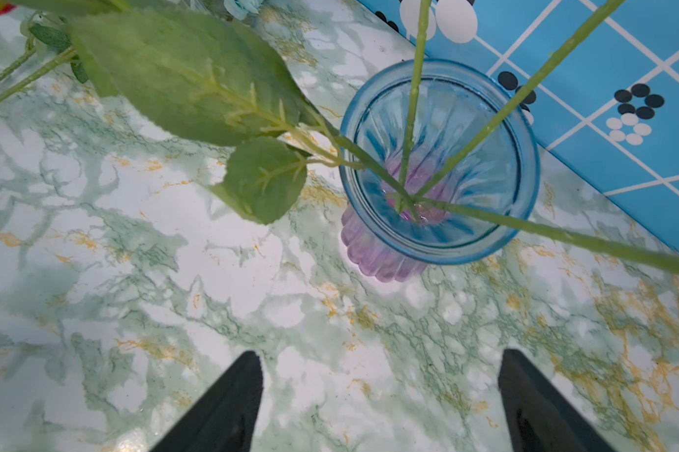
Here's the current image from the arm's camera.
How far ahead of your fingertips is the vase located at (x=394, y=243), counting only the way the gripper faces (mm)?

62 mm.

